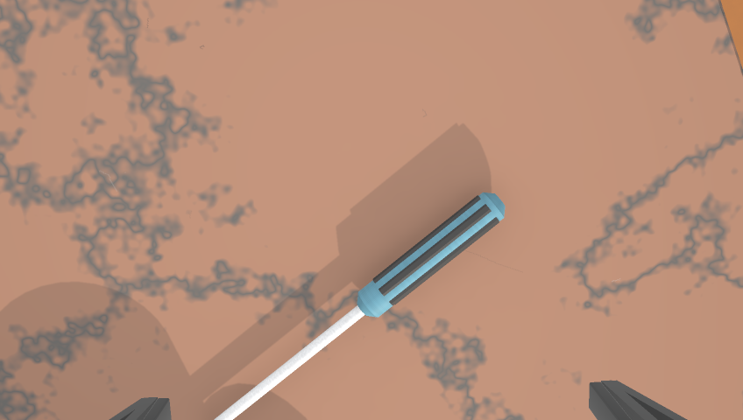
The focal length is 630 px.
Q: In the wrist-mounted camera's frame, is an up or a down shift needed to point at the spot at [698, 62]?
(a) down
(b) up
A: (b)
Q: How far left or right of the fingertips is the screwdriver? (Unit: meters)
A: Right: 0.007 metres
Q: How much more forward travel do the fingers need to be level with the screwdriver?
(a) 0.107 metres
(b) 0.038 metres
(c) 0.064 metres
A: (a)
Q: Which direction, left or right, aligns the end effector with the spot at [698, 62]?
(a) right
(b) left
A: (a)
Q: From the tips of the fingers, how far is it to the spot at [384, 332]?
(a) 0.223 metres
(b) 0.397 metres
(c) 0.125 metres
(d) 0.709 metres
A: (c)
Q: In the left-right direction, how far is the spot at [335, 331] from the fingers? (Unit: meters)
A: Left: 0.014 metres
